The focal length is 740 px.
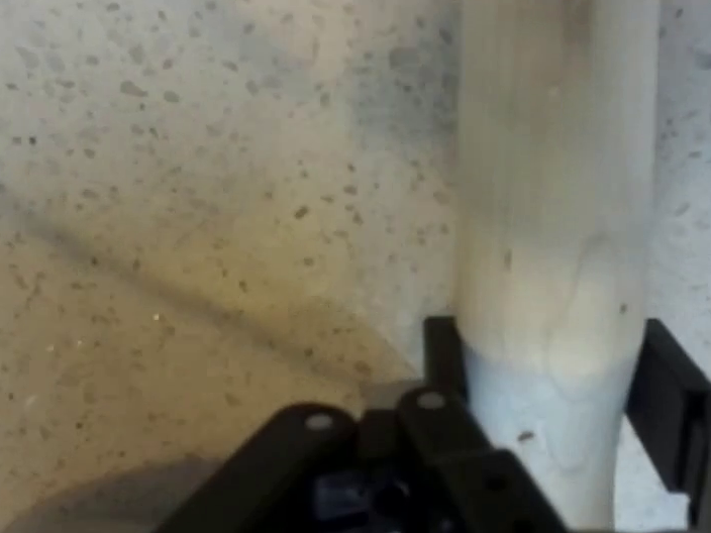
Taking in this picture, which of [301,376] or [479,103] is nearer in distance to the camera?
[479,103]

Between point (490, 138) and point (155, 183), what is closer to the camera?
point (490, 138)

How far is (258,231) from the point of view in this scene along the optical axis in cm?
18.8

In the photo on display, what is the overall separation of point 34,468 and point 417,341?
0.118 m

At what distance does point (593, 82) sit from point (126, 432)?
15.7cm

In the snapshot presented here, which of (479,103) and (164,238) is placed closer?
(479,103)

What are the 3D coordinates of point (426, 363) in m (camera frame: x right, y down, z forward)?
(0.015, 0.020, 0.149)

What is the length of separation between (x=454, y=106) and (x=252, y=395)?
0.315 ft

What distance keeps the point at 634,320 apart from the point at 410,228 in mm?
61

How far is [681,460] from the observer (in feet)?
0.430

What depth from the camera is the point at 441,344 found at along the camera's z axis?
0.154m

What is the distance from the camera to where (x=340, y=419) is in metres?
0.122

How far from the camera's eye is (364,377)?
20.4 centimetres

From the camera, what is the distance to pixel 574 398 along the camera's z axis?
0.148 meters

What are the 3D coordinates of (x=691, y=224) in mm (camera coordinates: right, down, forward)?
(87, -11, 186)

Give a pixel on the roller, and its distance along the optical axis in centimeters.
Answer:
(559, 147), 13.6 centimeters

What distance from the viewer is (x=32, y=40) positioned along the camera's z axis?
0.555ft

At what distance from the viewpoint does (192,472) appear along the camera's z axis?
21.9 centimetres
